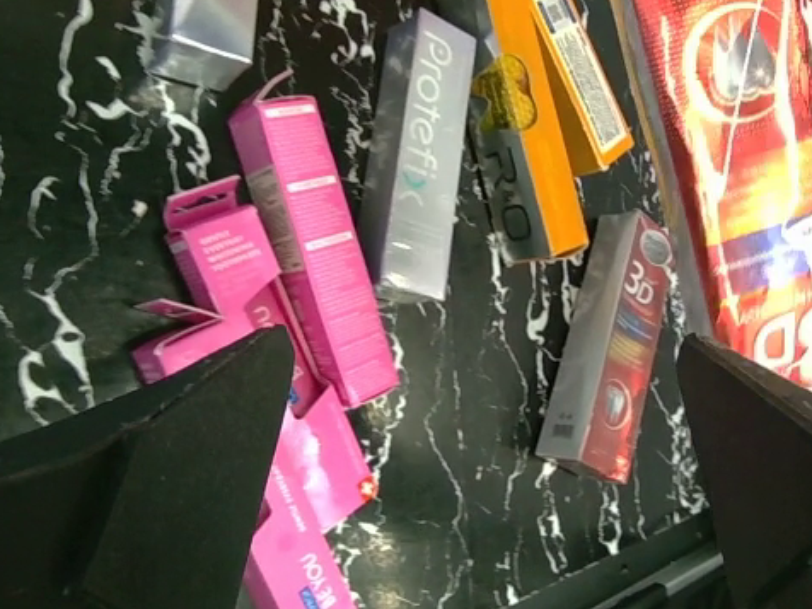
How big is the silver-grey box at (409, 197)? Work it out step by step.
True span ≈ 17.2 cm
Edge pixels: (397, 301), (432, 13)
Span in pixels = √((432 - 397)² + (301 - 13)²) = 290 px
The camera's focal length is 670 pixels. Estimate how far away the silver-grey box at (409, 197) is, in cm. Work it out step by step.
Distance = focal length · true span / span in pixels = 670 · 17.2 / 290 = 39.7 cm
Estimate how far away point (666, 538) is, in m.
0.550
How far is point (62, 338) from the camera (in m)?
0.288
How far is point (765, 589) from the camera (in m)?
0.104
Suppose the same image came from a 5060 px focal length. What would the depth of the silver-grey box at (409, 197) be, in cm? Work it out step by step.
Distance = focal length · true span / span in pixels = 5060 · 17.2 / 290 = 300.1 cm
